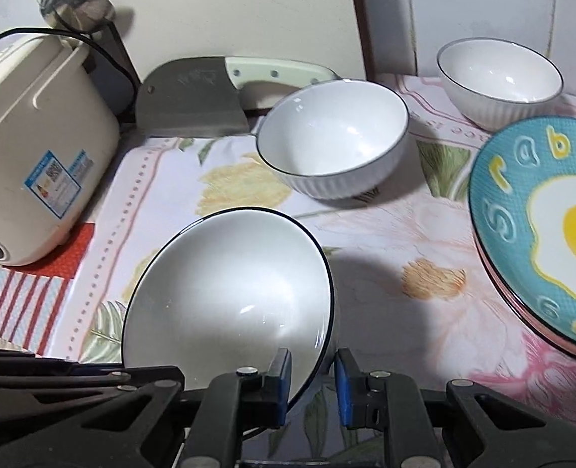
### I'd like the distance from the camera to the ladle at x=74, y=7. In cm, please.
29.8

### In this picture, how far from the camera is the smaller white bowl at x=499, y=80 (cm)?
30.5

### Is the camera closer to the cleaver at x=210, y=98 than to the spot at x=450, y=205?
no

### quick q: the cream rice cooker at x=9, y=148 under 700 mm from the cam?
yes

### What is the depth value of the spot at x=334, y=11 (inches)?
11.6

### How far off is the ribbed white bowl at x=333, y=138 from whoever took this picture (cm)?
32.3

